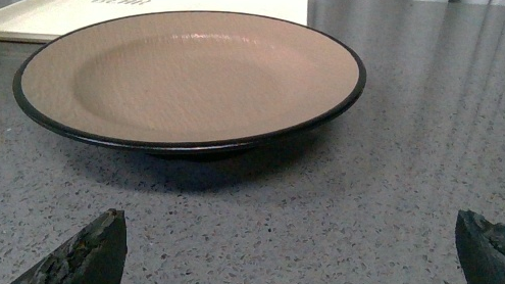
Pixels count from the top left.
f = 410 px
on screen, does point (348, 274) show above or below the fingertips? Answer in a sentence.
Point (348, 274) appears below the fingertips in the photo.
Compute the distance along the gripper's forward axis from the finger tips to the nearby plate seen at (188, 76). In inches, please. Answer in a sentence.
Along the gripper's pointing direction, the nearby plate seen at (188, 76) lies ahead of the fingertips by 8.5 inches.
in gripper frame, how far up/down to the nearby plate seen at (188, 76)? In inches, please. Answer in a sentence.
In gripper coordinates, the vertical correction needed to align with the nearby plate seen at (188, 76) is 2.0 inches down.
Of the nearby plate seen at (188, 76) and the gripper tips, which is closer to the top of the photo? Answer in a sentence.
The nearby plate seen at (188, 76) is nearer the top of the photo than the gripper tips.
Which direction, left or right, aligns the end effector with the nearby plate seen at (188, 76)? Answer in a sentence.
With respect to the fingers, the nearby plate seen at (188, 76) is located on the left.
